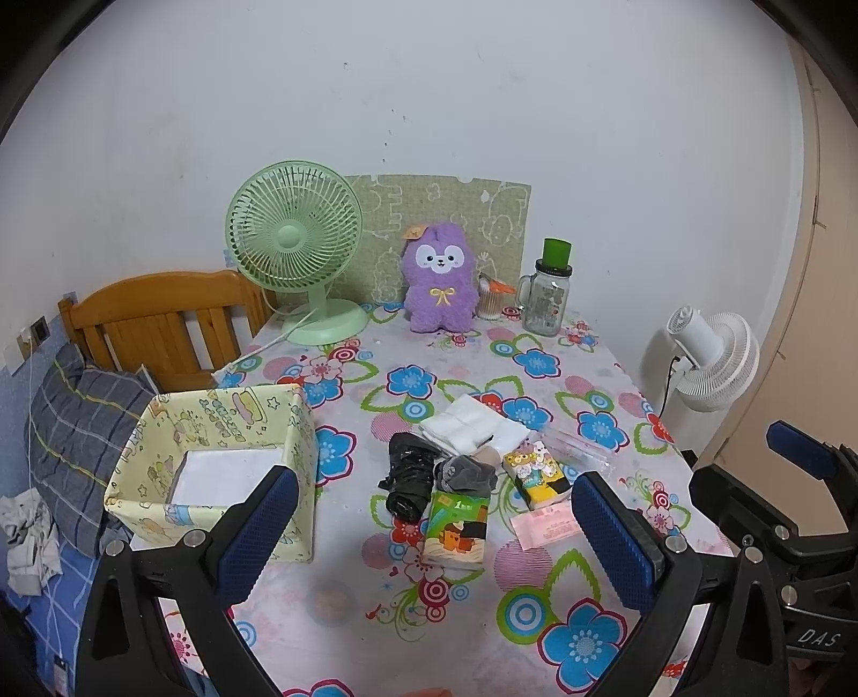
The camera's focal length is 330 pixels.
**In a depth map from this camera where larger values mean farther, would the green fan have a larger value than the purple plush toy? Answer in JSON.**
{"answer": "no"}

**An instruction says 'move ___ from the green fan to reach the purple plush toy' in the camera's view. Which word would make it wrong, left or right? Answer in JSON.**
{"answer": "left"}

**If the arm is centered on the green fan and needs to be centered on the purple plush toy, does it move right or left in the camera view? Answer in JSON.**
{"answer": "right"}

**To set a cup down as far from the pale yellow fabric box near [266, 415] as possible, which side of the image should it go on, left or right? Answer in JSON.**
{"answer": "right"}

